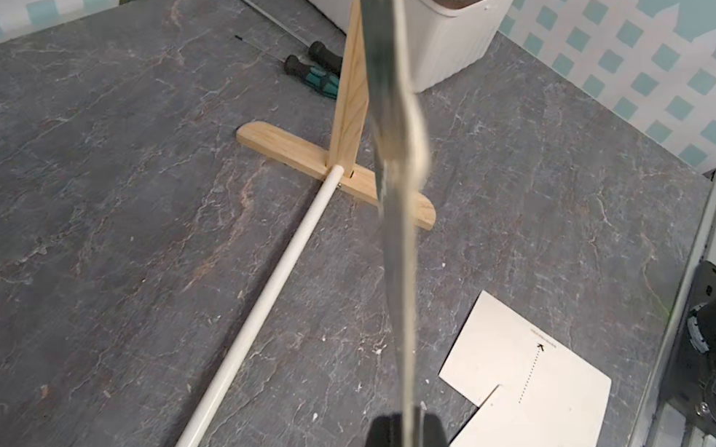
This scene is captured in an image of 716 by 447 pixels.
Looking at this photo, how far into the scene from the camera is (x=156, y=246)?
442mm

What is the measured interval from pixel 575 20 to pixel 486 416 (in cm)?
58.8

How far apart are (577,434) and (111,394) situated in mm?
367

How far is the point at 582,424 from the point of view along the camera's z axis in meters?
0.427

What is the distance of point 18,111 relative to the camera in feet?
1.598

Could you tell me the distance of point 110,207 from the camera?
0.453m

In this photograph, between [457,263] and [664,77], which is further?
[664,77]

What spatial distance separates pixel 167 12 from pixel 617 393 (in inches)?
25.15

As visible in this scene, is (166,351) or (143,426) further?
(166,351)

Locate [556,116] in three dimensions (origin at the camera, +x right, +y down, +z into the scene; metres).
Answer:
(0.284, -0.144, 0.663)

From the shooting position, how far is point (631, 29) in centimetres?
66.6

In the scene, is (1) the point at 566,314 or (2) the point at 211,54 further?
(2) the point at 211,54

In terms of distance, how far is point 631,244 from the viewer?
55.8 cm

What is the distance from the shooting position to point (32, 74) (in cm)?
51.5

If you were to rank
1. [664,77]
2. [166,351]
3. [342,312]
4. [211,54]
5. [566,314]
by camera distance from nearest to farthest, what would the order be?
[166,351]
[342,312]
[566,314]
[211,54]
[664,77]

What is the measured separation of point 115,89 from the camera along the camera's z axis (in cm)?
52.6

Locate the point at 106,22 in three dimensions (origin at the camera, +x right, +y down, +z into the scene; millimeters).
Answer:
(-289, -222, 576)

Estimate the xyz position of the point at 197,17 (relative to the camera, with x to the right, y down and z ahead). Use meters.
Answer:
(-0.201, -0.247, 0.617)

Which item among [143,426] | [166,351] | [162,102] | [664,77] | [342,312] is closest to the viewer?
[143,426]

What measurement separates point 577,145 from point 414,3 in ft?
0.952

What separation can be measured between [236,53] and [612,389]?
0.532 m

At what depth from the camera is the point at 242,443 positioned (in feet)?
1.232

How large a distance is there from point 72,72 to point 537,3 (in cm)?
65.3
